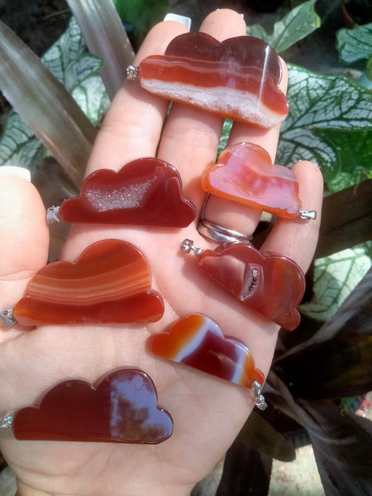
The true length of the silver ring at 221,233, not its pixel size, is 0.02m.
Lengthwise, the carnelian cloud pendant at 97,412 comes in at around 0.05m.
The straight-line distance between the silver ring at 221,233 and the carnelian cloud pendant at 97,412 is 0.08m.
